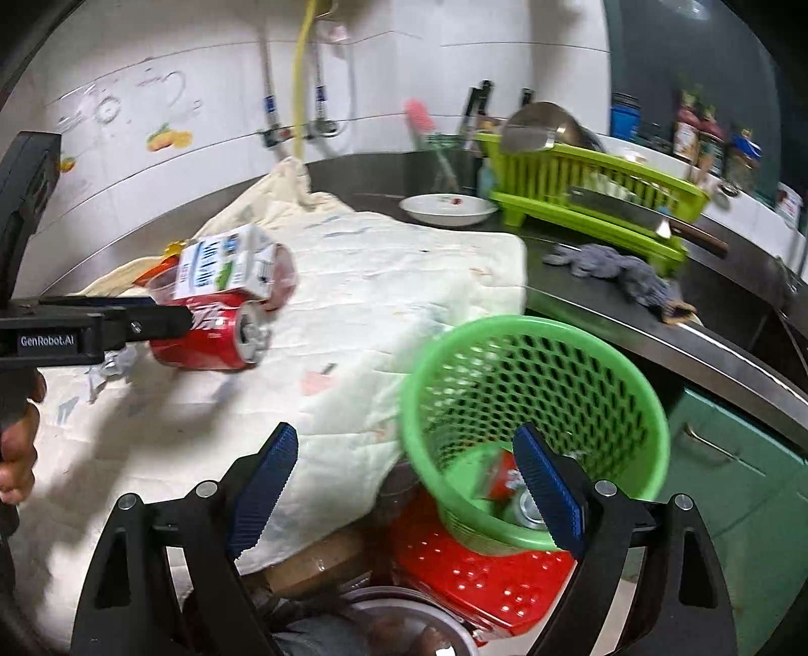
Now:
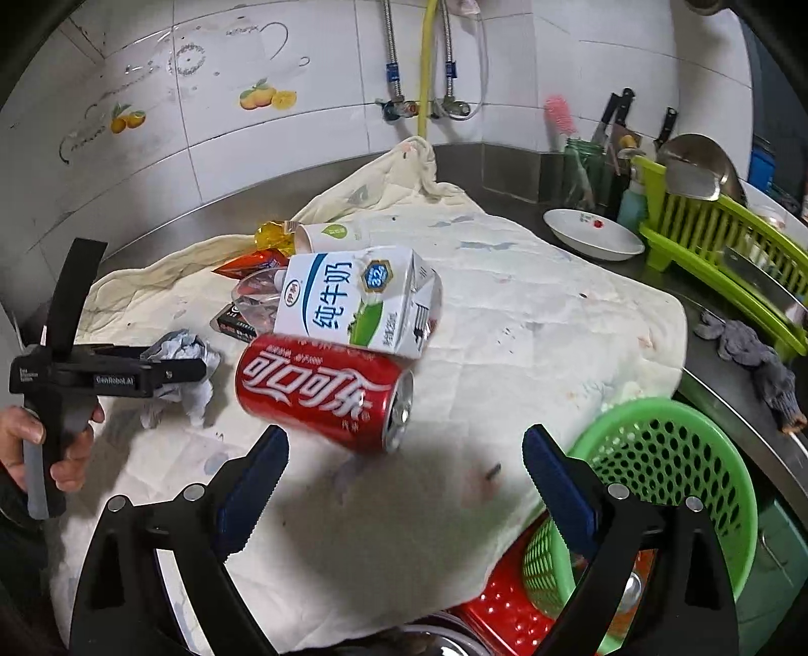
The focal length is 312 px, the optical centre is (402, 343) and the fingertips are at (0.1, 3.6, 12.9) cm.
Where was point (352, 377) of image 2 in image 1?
[215, 305]
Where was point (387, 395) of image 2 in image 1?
[237, 312]
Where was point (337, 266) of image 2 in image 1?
[210, 246]
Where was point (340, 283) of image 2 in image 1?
[211, 257]
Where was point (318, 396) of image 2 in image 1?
[195, 322]
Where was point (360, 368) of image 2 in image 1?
[220, 300]
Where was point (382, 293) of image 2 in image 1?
[234, 254]
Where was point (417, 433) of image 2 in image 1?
[273, 354]
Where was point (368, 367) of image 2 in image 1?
[226, 299]
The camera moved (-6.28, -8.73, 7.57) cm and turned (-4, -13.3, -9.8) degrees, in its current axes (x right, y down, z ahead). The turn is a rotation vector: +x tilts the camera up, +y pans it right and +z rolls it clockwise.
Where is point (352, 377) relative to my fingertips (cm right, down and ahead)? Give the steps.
Same point in image 1: (215, 305)
Lens distortion: too large to triangulate
Depth ≈ 17.1 cm
Right of the camera = (x − centre x) × depth ÷ focal length = (352 − 402) × 17.1 ÷ 312 = -2.7 cm
Down from the camera = (y − centre y) × depth ÷ focal length = (377 − 343) × 17.1 ÷ 312 = 1.9 cm
Offset = (right, down, depth) − fingertips = (-2.7, 1.9, 17.1) − (0.1, 3.6, 12.9) = (-2.8, -1.7, 4.2) cm
Would closing now pinch that exact spot? no
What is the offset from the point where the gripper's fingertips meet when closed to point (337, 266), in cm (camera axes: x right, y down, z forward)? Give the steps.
Same point in image 1: (210, 246)
Lens distortion: too large to triangulate
Depth ≈ 20.4 cm
Right of the camera ≈ -4.4 cm
Down from the camera ≈ -5.2 cm
Offset = (right, down, depth) − fingertips = (-4.4, -5.2, 20.4) − (0.1, 3.6, 12.9) = (-4.5, -8.8, 7.5) cm
Would closing now pinch that exact spot? no
